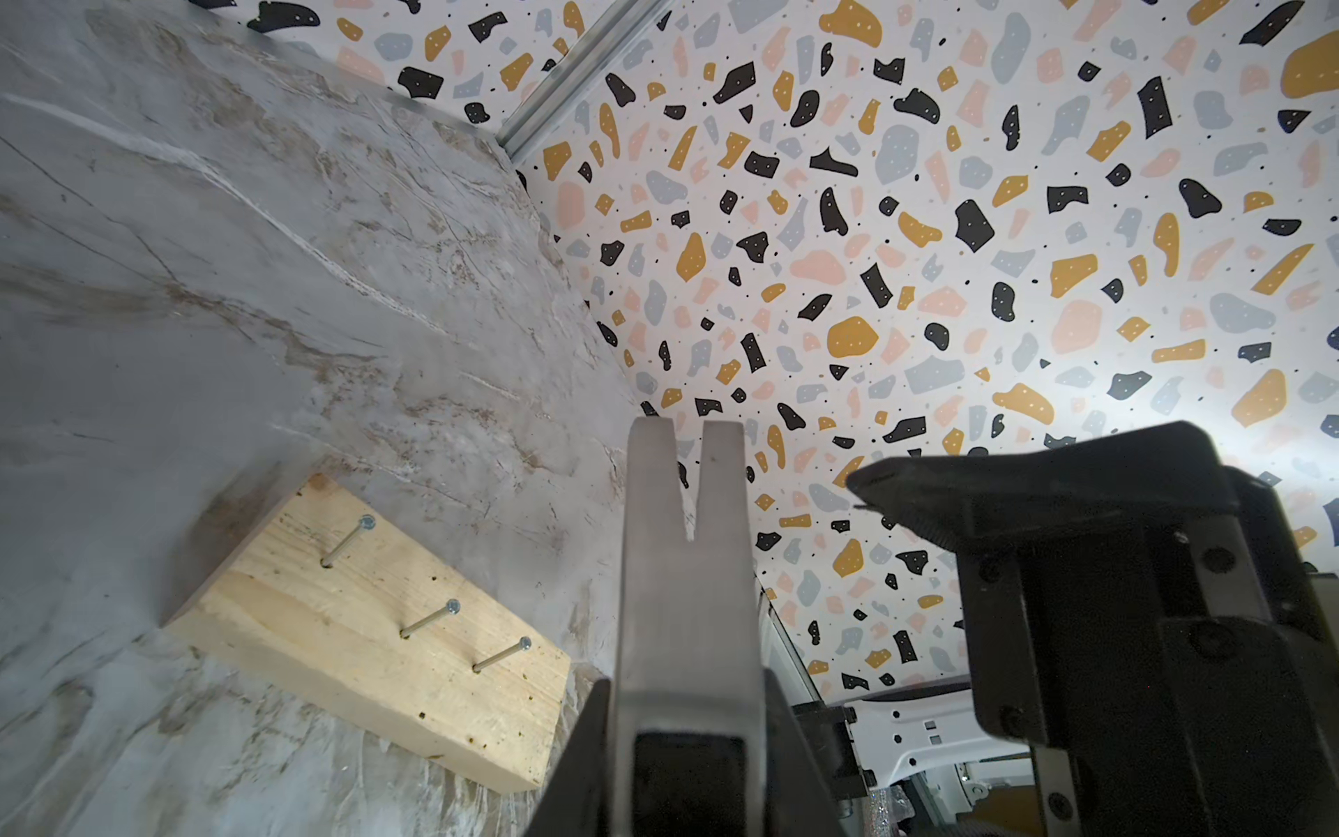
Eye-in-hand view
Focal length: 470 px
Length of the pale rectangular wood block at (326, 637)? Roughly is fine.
20 centimeters
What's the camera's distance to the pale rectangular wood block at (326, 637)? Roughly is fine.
22 centimeters
